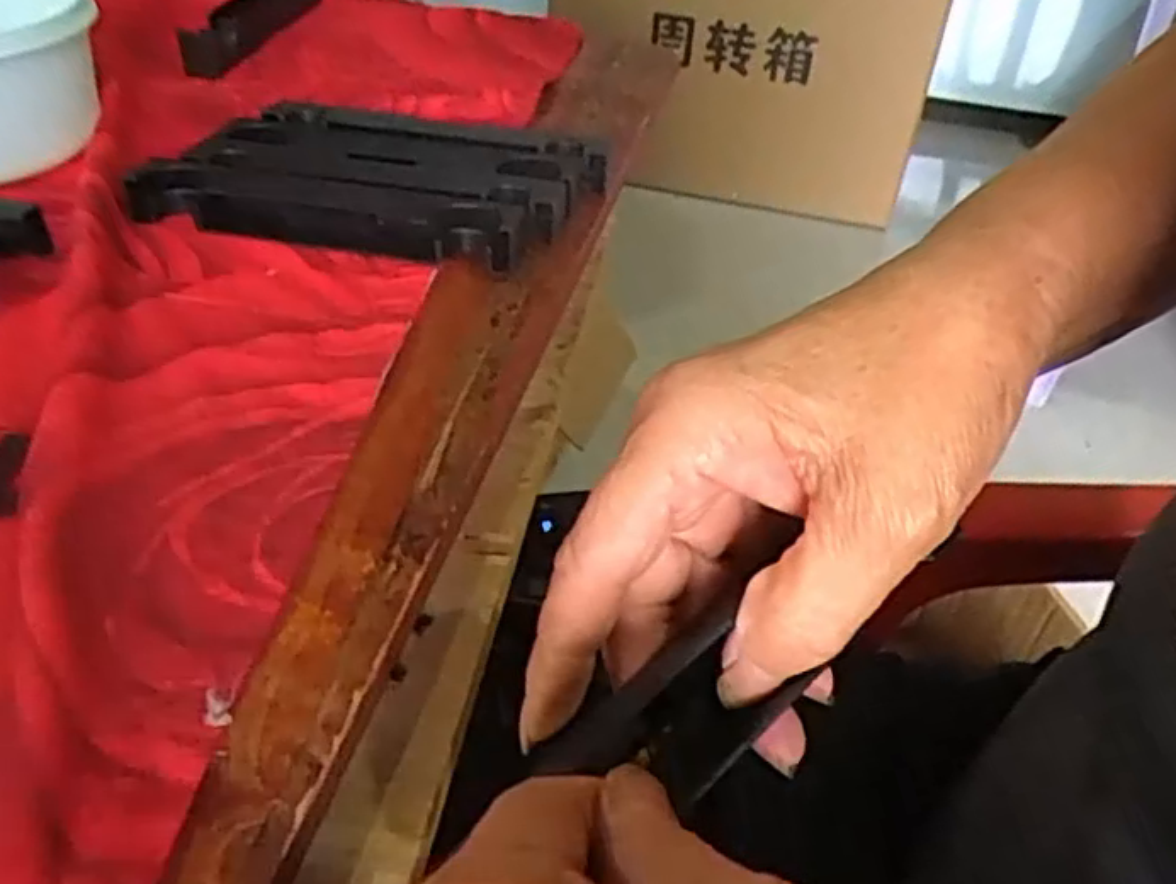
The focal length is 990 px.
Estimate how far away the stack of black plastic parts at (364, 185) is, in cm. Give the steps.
Edge pixels: (135, 167), (568, 219)
Real size ≈ 23.1 cm
Apparent size = √((568 − 135)² + (219 − 167)²) = 436 px
Depth = focal length × real size ÷ apparent size = 990 × 23.1 ÷ 436 = 52.5 cm
